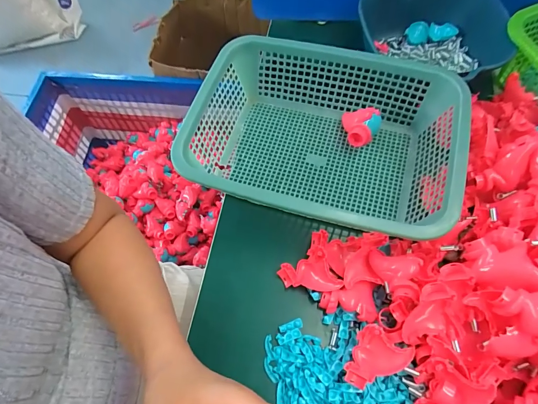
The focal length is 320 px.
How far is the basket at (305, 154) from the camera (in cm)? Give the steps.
Endpoints: (190, 107), (468, 160)
True size ≈ 40.9 cm
Size in the image = √((468 - 190)² + (160 - 107)²) = 283 px
Depth = focal length · true size / size in the image = 320 · 40.9 / 283 = 46.2 cm
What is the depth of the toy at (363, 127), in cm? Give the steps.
Endpoints: (361, 108), (361, 147)
True size ≈ 5.9 cm
Size in the image = 147 - 108 = 39 px
Depth = focal length · true size / size in the image = 320 · 5.9 / 39 = 48.4 cm
